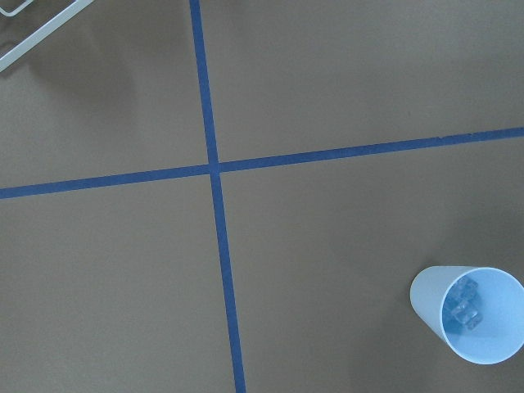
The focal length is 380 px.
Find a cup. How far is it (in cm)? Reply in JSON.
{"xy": [495, 339], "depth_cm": 32.7}
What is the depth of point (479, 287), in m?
0.360
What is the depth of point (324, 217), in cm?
38.6
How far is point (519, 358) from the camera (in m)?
0.388
